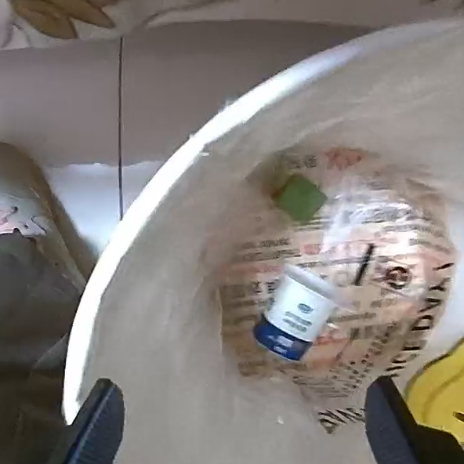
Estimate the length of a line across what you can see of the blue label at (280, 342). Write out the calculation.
Physical size ≈ 4.3 cm
Edges: (255, 328), (303, 354)
Size in pixels = √((303 - 255)² + (354 - 328)²) = 55 px
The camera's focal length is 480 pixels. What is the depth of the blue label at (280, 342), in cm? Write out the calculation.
Distance = focal length · physical size / size in pixels = 480 · 4.3 / 55 = 37.5 cm
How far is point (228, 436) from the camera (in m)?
0.247
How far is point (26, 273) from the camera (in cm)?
29.0
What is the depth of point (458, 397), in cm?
29.2
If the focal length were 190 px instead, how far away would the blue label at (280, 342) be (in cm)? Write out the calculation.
Distance = focal length · physical size / size in pixels = 190 · 4.3 / 55 = 14.9 cm
